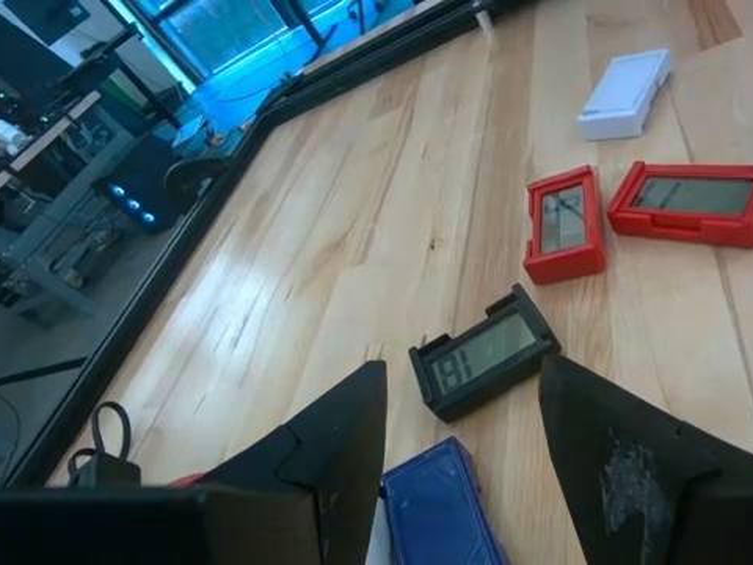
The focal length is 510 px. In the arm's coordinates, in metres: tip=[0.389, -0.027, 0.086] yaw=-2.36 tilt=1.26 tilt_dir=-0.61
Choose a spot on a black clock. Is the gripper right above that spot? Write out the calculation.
Black clock: pixel (483, 352)
Spot straight below the gripper: (596, 541)
Offset right in the image ≈ -0.025 m
Offset up in the image ≈ 0.080 m
Image right, in the arm's axes = (cos(yaw), sin(yaw)) = (cos(-2.36), sin(-2.36)) = (-0.710, -0.704)
Image up, in the arm's axes = (-sin(yaw), cos(yaw)) = (0.704, -0.710)
Move = offset right × image right + offset up × image up = -0.025 × (-0.710, -0.704) + 0.080 × (0.704, -0.710) = (0.074, -0.039) m
New position = tip + move = (0.389, -0.027) + (0.074, -0.039) = (0.463, -0.066) m
Distance to move = √(0.074² + (-0.039)²) = 0.084 m
Lined up (within 0.02 m)? 0.084 ≥ 0.02, so no
